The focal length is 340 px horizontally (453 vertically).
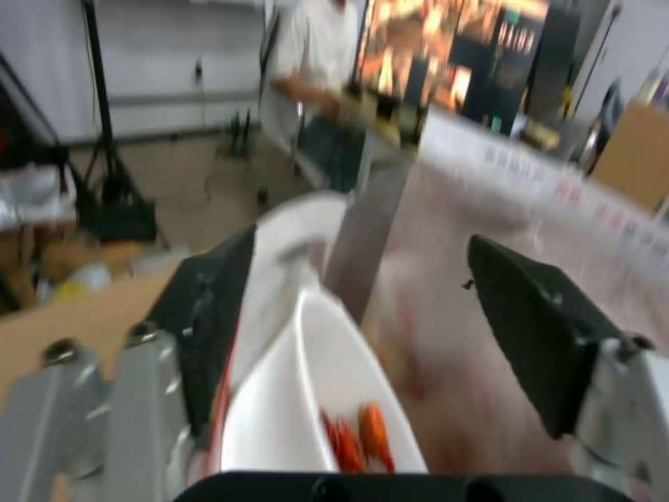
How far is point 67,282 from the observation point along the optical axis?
1251 millimetres

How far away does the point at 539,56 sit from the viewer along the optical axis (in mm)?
1293

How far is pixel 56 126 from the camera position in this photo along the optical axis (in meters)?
2.17

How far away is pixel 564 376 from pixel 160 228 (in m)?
2.21

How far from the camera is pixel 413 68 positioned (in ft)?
4.10

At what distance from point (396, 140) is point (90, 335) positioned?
111.3 centimetres

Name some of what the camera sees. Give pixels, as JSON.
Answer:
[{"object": "white bowl", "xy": [306, 390]}]

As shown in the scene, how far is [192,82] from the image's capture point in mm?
2575

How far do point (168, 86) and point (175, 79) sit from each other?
0.06 meters

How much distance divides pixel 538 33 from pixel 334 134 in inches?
36.21

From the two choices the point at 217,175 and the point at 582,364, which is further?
the point at 217,175

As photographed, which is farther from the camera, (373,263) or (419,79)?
(419,79)

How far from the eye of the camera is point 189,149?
269.1 cm

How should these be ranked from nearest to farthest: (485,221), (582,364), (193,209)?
(582,364)
(485,221)
(193,209)

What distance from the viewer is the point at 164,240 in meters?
1.93

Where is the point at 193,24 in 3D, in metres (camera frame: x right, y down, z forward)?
(-1.008, -1.225, 2.407)

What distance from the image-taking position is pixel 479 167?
0.35 meters

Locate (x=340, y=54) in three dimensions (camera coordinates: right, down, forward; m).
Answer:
(0.037, -0.840, 1.912)
